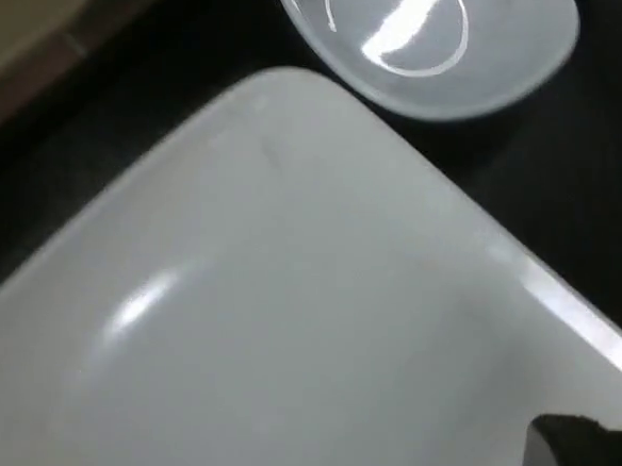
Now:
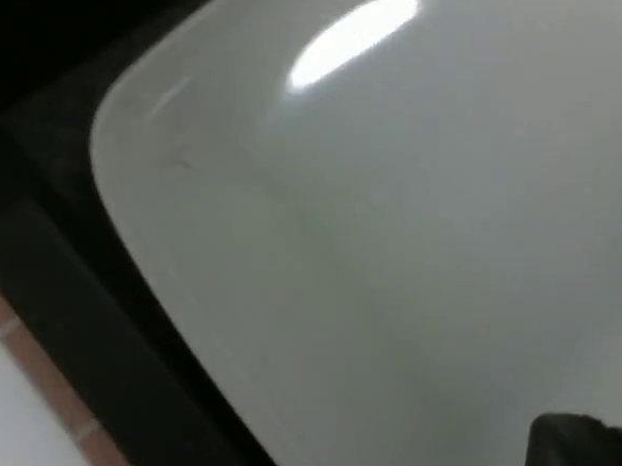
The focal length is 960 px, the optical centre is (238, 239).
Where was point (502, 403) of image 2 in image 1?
out of view
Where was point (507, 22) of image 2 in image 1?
[300, 266]
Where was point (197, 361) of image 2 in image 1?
out of view
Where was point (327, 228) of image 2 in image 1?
out of view
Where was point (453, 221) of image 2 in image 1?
out of view
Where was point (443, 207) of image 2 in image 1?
out of view
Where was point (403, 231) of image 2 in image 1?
out of view
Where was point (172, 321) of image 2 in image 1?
out of view
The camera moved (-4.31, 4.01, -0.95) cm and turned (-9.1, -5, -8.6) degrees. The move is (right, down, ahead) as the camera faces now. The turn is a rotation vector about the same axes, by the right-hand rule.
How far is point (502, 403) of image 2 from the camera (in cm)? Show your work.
Match in image 1: out of view, so can't triangulate
Estimated depth ≈ 32.1 cm
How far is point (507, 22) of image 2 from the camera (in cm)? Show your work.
Match in image 1: (300, 266)
Lens distortion: small
Corrected for the turn = (300, 266) rotated by (9.1, 5, 8.6) degrees = (392, 128)
Shift in x = 392 - 507 = -115 px
Pixels from centre = 392 - 238 = 154 px
Depth = (focal length · move right - pixels from centre · move ahead) / shift = (960 · (-4.31) - 154 · (-0.95)) / (-115) = (-4137.6 - (-146.3)) / (-115) = -3991.3 / (-115) = 34.7 cm
